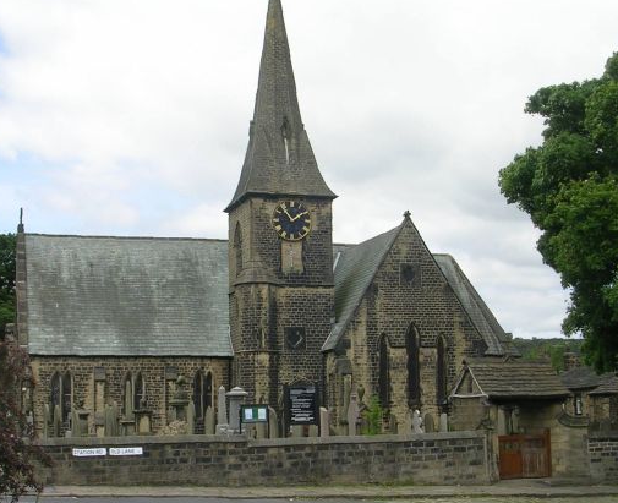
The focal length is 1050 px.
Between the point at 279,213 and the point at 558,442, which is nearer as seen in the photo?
the point at 558,442

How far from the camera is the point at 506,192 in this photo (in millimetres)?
31478

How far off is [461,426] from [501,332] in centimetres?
1720

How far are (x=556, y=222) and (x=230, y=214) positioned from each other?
62.8 feet

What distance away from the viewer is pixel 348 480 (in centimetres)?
2613

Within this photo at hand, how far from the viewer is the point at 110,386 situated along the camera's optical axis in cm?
4003

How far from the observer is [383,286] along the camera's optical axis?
132ft

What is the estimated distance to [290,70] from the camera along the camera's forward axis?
4328cm

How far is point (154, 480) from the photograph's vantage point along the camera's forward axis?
24.9 m

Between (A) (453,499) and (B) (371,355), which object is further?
(B) (371,355)

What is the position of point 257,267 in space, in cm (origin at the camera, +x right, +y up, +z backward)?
(-197, -61, -4022)

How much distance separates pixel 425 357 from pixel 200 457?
16555 millimetres

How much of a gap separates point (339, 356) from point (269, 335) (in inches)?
108

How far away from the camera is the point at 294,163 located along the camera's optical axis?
138 feet

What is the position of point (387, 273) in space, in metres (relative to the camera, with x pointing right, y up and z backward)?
(3.01, -0.85, -40.41)

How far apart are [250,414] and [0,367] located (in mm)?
16147

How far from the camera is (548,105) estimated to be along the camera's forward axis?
3108 cm

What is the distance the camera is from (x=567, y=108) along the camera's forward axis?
30814 millimetres

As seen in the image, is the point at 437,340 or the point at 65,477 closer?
the point at 65,477

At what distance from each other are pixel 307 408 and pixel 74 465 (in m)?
16.0

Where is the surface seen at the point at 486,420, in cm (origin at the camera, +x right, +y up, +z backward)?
(461, -439, -2724)
